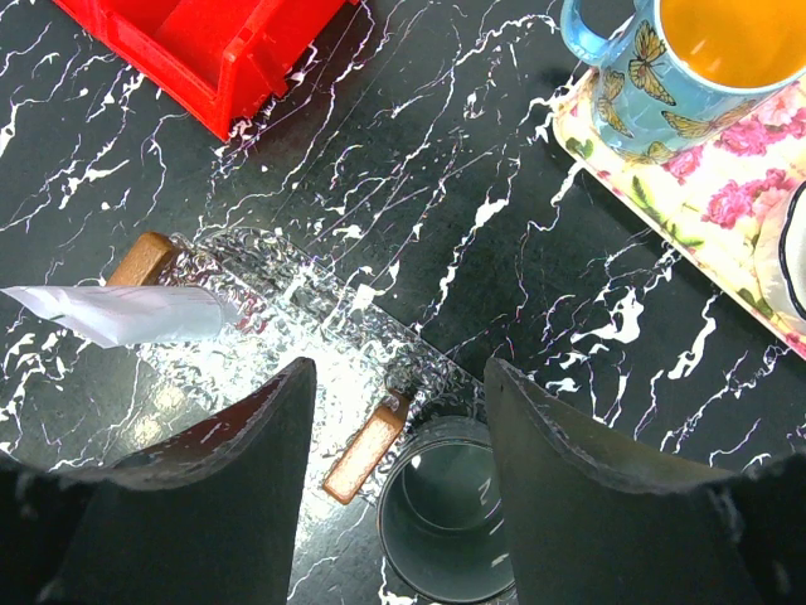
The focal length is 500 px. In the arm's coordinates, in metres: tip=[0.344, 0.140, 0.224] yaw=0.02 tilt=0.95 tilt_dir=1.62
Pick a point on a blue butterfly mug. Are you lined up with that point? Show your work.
Blue butterfly mug: pixel (642, 76)
Going straight down, the gripper lands at: (418, 358)
Gap right in the image ≈ 0.126 m
Gap up in the image ≈ 0.154 m
Image right, in the arm's axes = (cos(yaw), sin(yaw)) = (cos(0.02), sin(0.02)) = (1.000, 0.020)
Image up, in the arm's axes = (-sin(yaw), cos(yaw)) = (-0.020, 1.000)
Move = gap right * image right + gap up * image up = 0.126 * (1.000, 0.020) + 0.154 * (-0.020, 1.000) = (0.123, 0.157) m
Target = tip + move = (0.344, 0.140) + (0.123, 0.157) = (0.467, 0.297) m
Length of the move = sqrt(0.123^2 + 0.157^2) = 0.199 m
Lined up (within 0.02 m)? 0.199 >= 0.02, so no
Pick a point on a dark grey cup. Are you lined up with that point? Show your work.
Dark grey cup: pixel (460, 512)
Going straight down, the gripper lands at: (418, 358)
Gap right in the image ≈ 0.028 m
Gap up in the image ≈ -0.107 m
Image right, in the arm's axes = (cos(yaw), sin(yaw)) = (cos(0.02), sin(0.02)) = (1.000, 0.020)
Image up, in the arm's axes = (-sin(yaw), cos(yaw)) = (-0.020, 1.000)
Move = gap right * image right + gap up * image up = 0.028 * (1.000, 0.020) + (-0.107) * (-0.020, 1.000) = (0.030, -0.106) m
Target = tip + move = (0.344, 0.140) + (0.030, -0.106) = (0.374, 0.034) m
Length of the move = sqrt(0.030^2 + (-0.106)^2) = 0.110 m
Lined up (within 0.02 m)? 0.110 >= 0.02, so no
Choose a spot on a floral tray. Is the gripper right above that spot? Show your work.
Floral tray: pixel (705, 214)
Going straight down, the gripper lands at: (418, 358)
Gap right in the image ≈ 0.206 m
Gap up in the image ≈ 0.101 m
Image right, in the arm's axes = (cos(yaw), sin(yaw)) = (cos(0.02), sin(0.02)) = (1.000, 0.020)
Image up, in the arm's axes = (-sin(yaw), cos(yaw)) = (-0.020, 1.000)
Move = gap right * image right + gap up * image up = 0.206 * (1.000, 0.020) + 0.101 * (-0.020, 1.000) = (0.204, 0.105) m
Target = tip + move = (0.344, 0.140) + (0.204, 0.105) = (0.548, 0.245) m
Length of the move = sqrt(0.204^2 + 0.105^2) = 0.229 m
Lined up (within 0.02 m)? 0.229 >= 0.02, so no
